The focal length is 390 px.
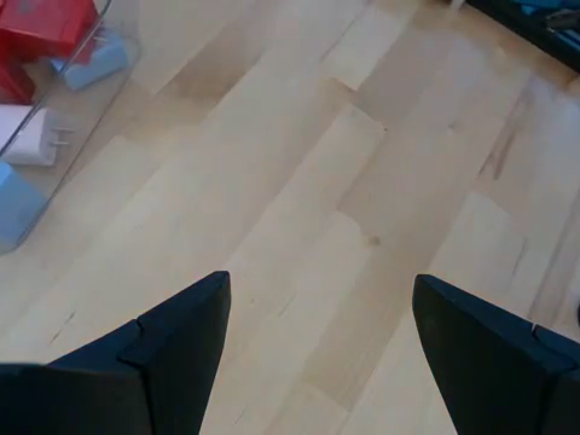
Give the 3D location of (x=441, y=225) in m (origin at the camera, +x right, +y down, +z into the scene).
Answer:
(0.135, 0.007, 0.350)

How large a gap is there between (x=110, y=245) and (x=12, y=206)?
0.07 metres

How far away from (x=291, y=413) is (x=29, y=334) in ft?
0.64

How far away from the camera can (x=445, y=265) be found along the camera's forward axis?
0.34 m

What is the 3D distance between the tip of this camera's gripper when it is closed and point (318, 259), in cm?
21.3

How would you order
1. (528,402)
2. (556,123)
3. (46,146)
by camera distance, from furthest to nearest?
(556,123), (46,146), (528,402)

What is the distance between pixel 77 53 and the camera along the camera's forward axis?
0.971ft

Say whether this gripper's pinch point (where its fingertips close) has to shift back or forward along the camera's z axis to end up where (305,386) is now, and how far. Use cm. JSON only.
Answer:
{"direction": "forward", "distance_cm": 18.0}

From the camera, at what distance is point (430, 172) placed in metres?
0.37

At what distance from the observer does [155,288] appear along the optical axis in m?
0.29

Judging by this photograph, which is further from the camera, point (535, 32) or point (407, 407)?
point (535, 32)

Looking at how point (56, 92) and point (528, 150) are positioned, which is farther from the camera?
point (528, 150)

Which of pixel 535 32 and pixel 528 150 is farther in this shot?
pixel 535 32

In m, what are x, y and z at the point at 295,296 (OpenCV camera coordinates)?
(0.004, 0.063, 0.309)

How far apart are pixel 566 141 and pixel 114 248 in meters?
0.45

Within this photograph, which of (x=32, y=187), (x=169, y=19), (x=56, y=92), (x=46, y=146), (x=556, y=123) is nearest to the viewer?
(x=32, y=187)

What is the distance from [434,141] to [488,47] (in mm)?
146

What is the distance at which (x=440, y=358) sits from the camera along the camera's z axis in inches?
3.54

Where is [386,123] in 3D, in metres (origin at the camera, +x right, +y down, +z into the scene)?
(0.091, -0.089, 0.375)

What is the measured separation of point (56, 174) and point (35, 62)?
0.349 feet

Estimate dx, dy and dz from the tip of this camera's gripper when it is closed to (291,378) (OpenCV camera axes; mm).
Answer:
(-7, 100, 180)

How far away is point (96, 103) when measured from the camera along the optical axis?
0.33m

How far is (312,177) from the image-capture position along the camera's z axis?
345mm

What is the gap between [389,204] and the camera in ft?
1.14

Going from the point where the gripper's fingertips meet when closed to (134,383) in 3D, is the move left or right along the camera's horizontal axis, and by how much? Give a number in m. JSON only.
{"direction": "left", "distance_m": 0.031}

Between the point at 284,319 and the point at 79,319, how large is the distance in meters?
0.15

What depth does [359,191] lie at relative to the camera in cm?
34.8
